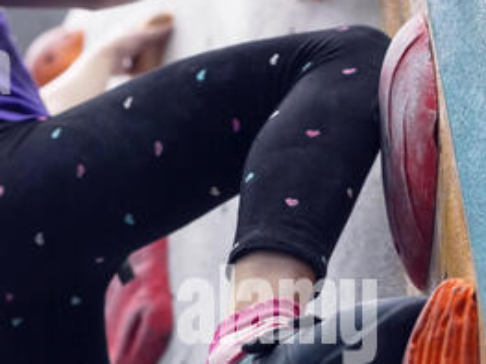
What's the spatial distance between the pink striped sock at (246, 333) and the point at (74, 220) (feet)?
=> 0.8 ft
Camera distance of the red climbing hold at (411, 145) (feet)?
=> 6.8 ft
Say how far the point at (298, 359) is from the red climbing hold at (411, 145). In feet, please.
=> 1.0 ft
